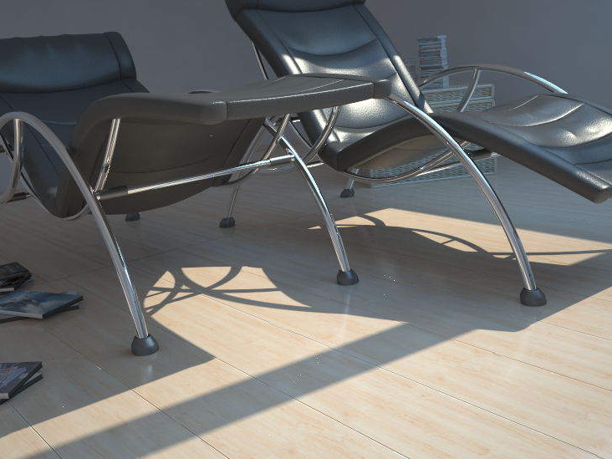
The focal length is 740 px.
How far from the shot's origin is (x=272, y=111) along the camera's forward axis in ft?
6.06

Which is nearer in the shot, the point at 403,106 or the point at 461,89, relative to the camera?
the point at 403,106

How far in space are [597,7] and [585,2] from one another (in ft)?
0.26

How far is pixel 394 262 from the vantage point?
108 inches

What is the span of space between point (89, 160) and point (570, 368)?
154 cm

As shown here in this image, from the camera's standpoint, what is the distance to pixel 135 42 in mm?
5376

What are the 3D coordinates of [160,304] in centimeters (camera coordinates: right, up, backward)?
(-49, -25, -249)

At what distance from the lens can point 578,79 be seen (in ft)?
14.3

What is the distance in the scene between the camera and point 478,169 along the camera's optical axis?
2264mm

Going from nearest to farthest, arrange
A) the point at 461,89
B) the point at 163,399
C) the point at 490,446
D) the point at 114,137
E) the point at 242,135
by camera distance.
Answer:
the point at 490,446 < the point at 163,399 < the point at 114,137 < the point at 242,135 < the point at 461,89

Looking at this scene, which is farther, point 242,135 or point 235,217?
point 235,217

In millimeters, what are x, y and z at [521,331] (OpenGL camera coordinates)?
(581, -275, -2006)

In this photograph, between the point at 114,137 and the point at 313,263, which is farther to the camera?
the point at 313,263

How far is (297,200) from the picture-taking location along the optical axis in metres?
4.01

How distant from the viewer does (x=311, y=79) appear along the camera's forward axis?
2.24 metres

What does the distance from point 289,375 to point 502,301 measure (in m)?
0.75

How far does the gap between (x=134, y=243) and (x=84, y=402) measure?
1.61m

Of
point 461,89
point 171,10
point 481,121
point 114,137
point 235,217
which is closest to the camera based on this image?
point 114,137

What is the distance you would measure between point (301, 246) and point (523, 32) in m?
2.41

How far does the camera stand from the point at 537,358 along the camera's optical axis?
1836 mm

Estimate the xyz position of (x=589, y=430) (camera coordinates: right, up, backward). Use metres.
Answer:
(0.57, -0.40, -1.49)

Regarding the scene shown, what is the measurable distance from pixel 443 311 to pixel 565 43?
2783 mm

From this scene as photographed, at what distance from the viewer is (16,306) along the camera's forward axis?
99.2 inches
